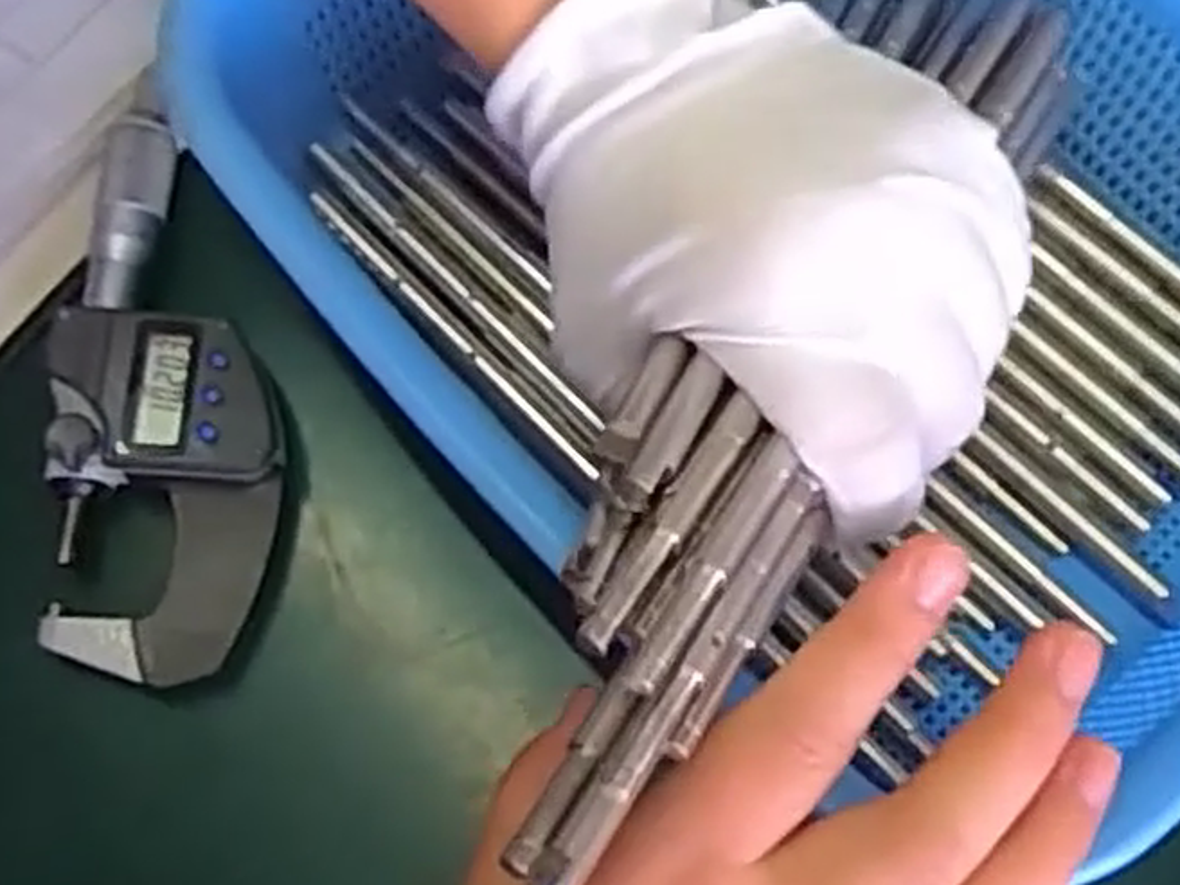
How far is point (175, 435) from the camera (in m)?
0.32
